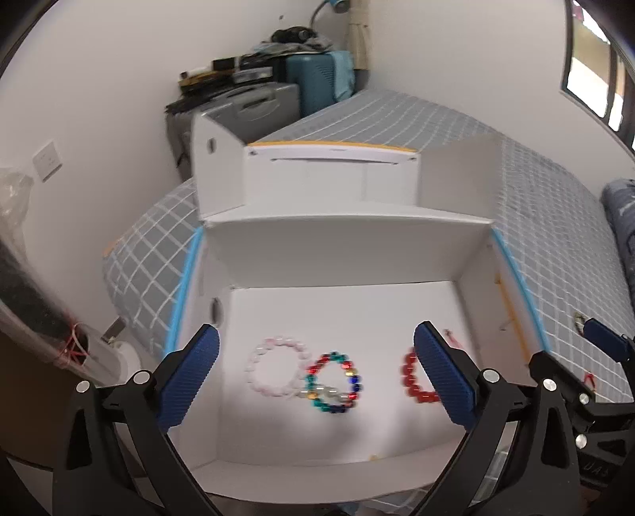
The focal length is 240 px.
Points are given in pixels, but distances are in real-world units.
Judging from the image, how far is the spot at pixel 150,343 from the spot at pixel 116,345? 30.1 in
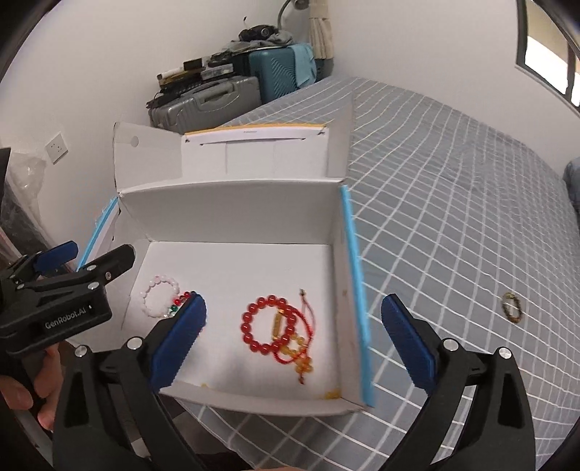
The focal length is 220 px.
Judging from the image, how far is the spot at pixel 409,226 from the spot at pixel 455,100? 35.7 in
